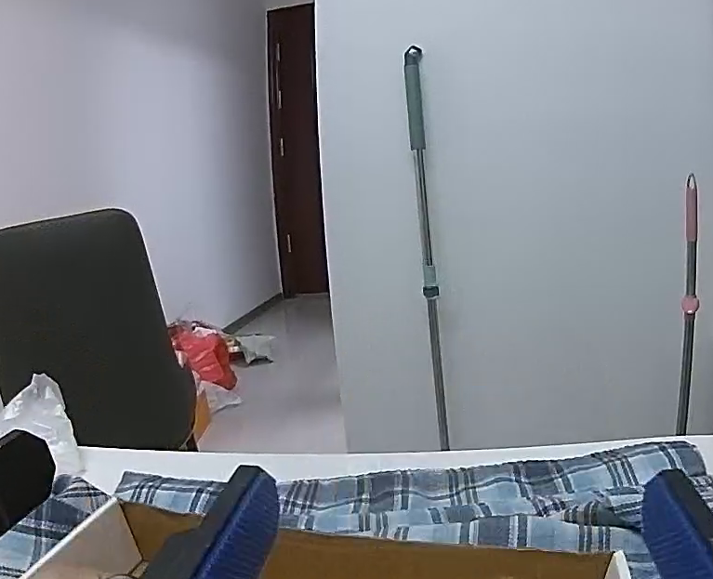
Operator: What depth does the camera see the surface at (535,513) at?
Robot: About 28.5 centimetres
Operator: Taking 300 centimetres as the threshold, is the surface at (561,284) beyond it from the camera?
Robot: No
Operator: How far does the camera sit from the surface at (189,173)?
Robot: About 306.7 centimetres
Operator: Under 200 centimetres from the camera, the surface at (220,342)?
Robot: No
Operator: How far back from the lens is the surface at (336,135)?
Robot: About 129.6 centimetres
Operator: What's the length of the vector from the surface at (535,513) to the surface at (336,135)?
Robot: About 112.9 centimetres
